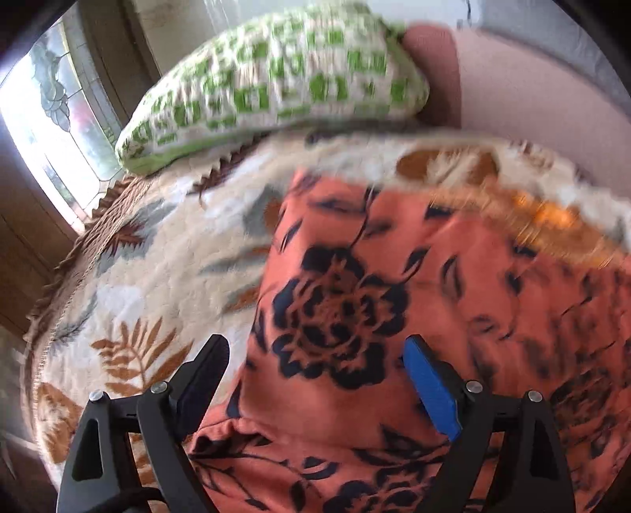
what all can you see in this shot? there's a folded cloth on a leaf-patterned quilt, a few pillows, a decorative glass window and the black gripper fingers.
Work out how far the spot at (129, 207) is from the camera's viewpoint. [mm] about 297 mm
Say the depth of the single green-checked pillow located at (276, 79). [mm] about 222 mm
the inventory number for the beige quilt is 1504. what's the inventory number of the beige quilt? the beige quilt's inventory number is 1504.
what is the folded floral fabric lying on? the beige leaf-print quilt
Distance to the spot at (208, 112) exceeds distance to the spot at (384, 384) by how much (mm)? about 151 mm
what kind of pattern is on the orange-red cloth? dark flowers and leafy vines
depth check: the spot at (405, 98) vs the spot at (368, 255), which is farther the spot at (405, 98)
